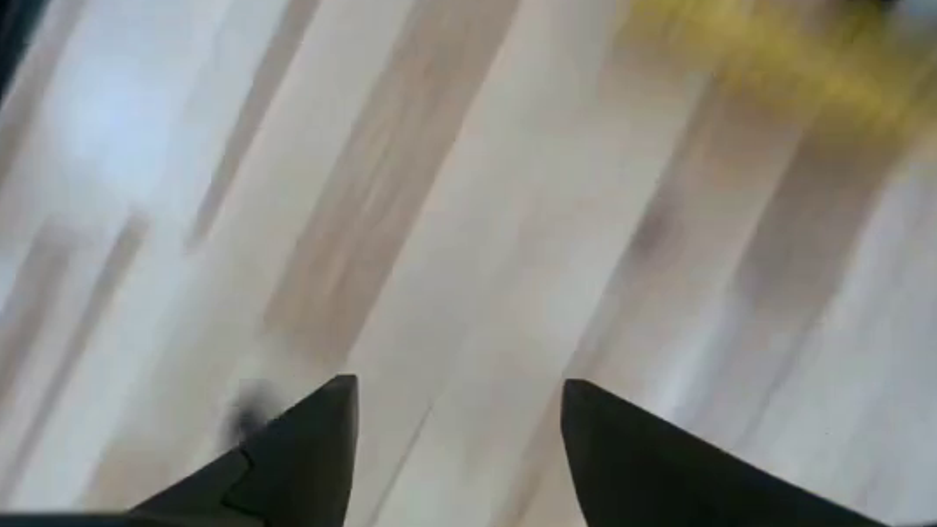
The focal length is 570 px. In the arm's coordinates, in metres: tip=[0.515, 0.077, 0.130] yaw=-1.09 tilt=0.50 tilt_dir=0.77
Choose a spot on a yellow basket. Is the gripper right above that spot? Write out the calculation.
Yellow basket: at (862, 77)
Spot straight below the gripper: (481, 385)
Gap right in the picture ≈ 0.153 m
Gap up in the picture ≈ 0.123 m
Picture right, in the arm's axes = (cos(yaw), sin(yaw)) = (cos(-1.09), sin(-1.09)) = (0.462, -0.887)
Picture up, in the arm's axes = (-sin(yaw), cos(yaw)) = (0.887, 0.462)
Move = gap right × picture right + gap up × picture up = 0.153 × (0.462, -0.887) + 0.123 × (0.887, 0.462) = (0.180, -0.079) m
Target = tip + move = (0.515, 0.077) + (0.180, -0.079) = (0.695, -0.002) m
Distance to move = √(0.180² + (-0.079)²) = 0.197 m
Lined up (within 0.02 m)? 0.197 ≥ 0.02, so no
